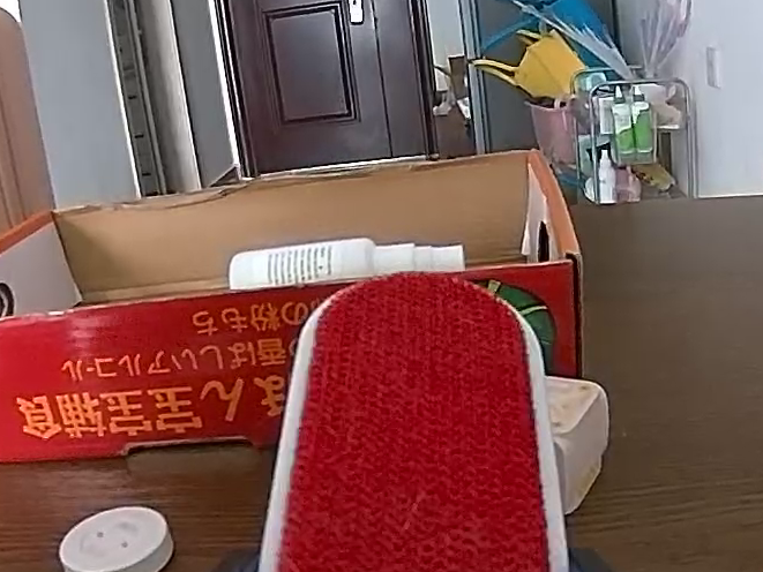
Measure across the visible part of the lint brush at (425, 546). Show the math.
Physical span ≈ 4.9 cm
Opposite edges: (260, 555), (567, 539)
Span in pixels = √((567 − 260)² + (555 − 539)²) = 307 px
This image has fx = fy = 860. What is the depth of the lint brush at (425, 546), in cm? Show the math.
Depth = focal length × physical span ÷ span in pixels = 860 × 4.9 ÷ 307 = 13.7 cm
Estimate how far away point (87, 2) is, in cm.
304.0
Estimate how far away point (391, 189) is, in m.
0.53
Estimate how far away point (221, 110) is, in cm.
463.4
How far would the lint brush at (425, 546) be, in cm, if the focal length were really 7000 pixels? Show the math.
Depth = focal length × physical span ÷ span in pixels = 7000 × 4.9 ÷ 307 = 111.7 cm
